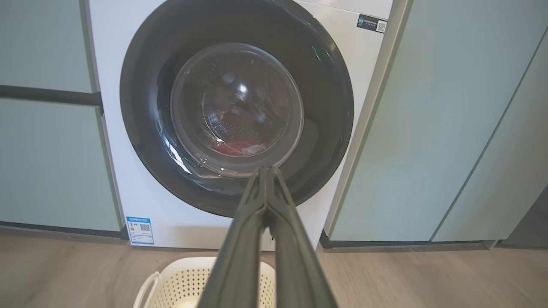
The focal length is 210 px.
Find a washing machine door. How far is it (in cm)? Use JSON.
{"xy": [235, 111], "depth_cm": 52.5}
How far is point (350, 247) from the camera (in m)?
0.811
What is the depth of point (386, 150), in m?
0.594
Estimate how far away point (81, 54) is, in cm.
42.4
